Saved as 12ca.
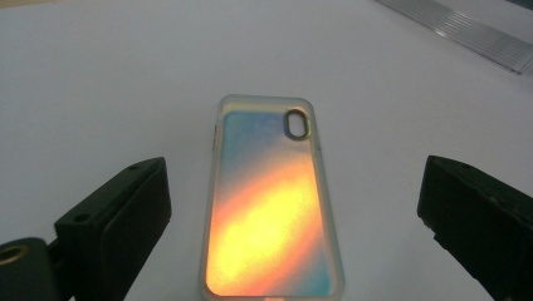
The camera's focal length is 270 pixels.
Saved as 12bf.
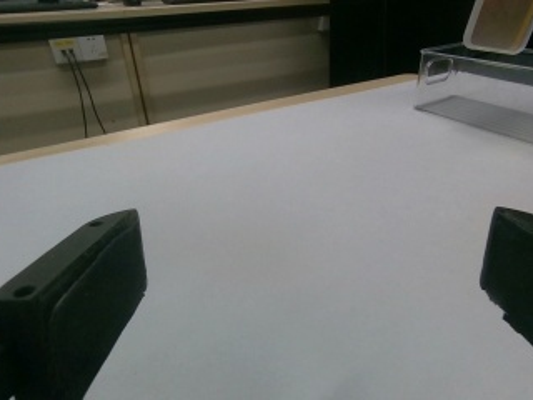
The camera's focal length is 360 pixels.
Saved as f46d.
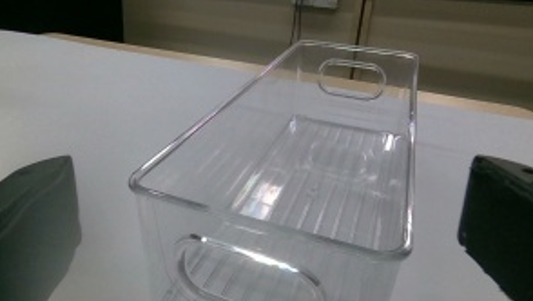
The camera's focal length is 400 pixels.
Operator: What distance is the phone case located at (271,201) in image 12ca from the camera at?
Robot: The depth is 17.5 centimeters.
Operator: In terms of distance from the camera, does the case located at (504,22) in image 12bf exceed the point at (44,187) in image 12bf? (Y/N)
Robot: Y.
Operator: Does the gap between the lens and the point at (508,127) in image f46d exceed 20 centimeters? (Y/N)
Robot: Y.
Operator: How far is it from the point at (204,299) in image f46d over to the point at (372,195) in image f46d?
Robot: Close to 15.2 centimeters.
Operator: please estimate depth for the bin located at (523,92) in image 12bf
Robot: Depth: 35.3 centimeters.
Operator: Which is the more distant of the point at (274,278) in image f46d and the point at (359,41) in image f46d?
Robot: Looks like the point at (359,41) in image f46d.
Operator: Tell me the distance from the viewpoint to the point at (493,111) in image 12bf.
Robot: The depth is 38.4 centimeters.
